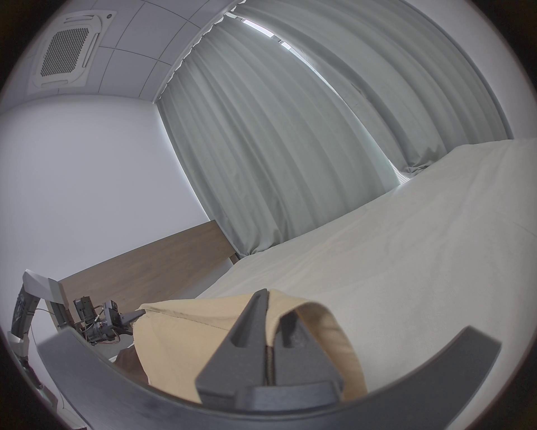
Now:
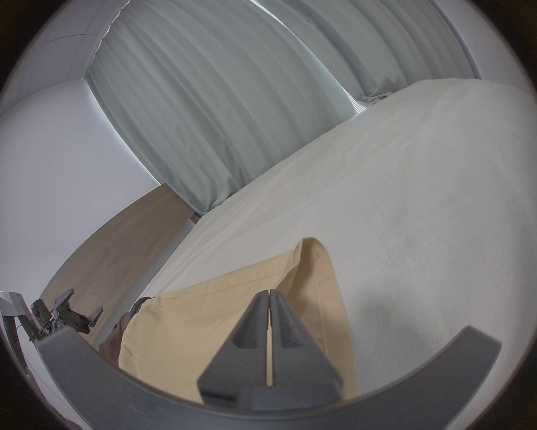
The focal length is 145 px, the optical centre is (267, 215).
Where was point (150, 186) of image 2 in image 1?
[200, 219]
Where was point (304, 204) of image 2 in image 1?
[353, 285]
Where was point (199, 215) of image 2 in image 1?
[239, 256]
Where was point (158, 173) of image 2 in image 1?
[210, 210]
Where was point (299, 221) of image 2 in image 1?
[349, 299]
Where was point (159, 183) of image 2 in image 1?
[208, 218]
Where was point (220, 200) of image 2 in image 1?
[262, 248]
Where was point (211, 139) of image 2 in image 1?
[265, 192]
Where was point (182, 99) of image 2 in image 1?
[245, 152]
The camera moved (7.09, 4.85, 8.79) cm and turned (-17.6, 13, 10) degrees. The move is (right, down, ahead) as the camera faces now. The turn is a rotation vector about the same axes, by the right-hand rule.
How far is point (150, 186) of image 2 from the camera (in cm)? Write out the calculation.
In image 1: (200, 219)
Lens distortion: too large to triangulate
Depth ≈ 105.3 cm
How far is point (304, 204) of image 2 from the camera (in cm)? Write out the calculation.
In image 1: (353, 285)
Lens distortion: too large to triangulate
Depth ≈ 25.5 cm
